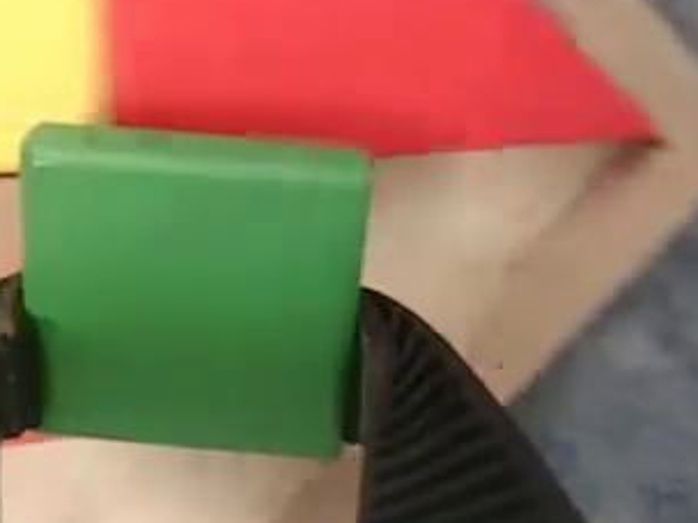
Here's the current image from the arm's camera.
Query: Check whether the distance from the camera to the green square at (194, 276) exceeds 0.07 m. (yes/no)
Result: yes
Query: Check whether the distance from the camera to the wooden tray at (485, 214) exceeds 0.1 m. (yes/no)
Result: yes
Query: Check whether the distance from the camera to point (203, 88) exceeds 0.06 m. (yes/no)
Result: yes
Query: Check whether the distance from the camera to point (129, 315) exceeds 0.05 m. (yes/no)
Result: yes
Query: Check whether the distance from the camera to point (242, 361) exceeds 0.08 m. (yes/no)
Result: yes
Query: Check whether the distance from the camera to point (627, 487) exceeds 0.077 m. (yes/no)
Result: yes
